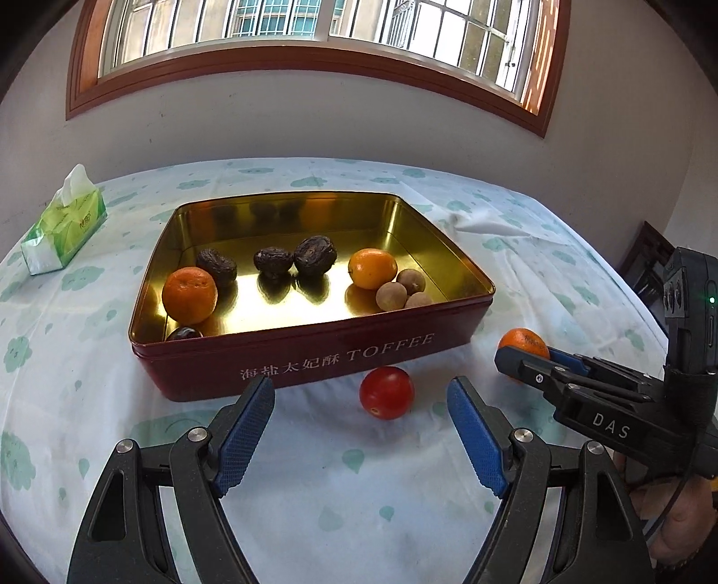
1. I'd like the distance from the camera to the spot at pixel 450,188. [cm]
54.3 centimeters
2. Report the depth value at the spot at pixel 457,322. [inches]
6.9 inches
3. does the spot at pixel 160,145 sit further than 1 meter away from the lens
no
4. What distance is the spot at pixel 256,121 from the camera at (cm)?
53.1 centimeters
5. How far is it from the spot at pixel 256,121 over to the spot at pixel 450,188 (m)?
0.490 meters
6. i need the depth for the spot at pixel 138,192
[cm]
34.6 centimeters
